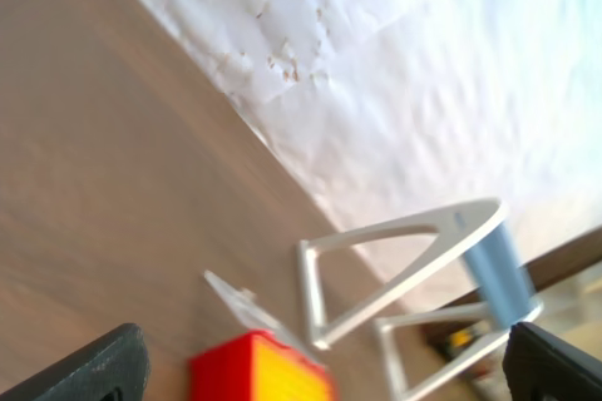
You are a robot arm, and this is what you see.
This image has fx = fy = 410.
which direction should the robot hand go, and how much, to face the tip box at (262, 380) straight on
[A] 45mm right, then 163mm down
[B] 45mm left, then 163mm down
[C] 45mm right, then 163mm up
[D] 45mm left, then 163mm up

B

What is the forward (approach-axis) distance from the jaw tips to the tip box?
[A] 266mm
[B] 121mm

B

